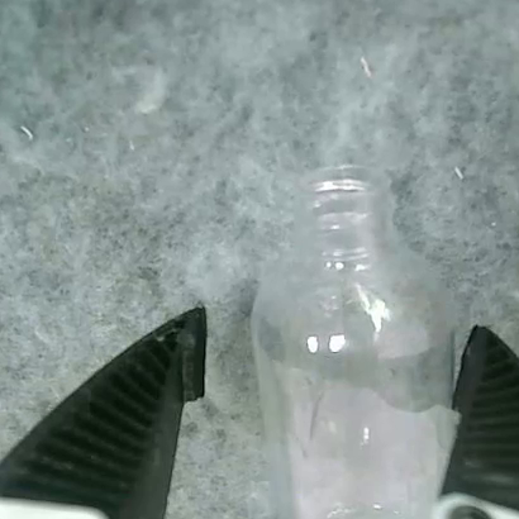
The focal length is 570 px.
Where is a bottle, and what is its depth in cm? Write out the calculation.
Position in the image: (352, 327)
Edge pixels: (255, 357), (451, 350)
Span in pixels = sqrt((451 - 255)^2 + (357 - 350)^2) = 196 px
Physical span: about 4.8 cm
Depth = focal length * physical span / span in pixels = 570 * 4.8 / 196 = 14.0 cm
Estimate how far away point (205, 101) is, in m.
0.123
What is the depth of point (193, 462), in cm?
16.4
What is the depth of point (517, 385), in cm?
10.4
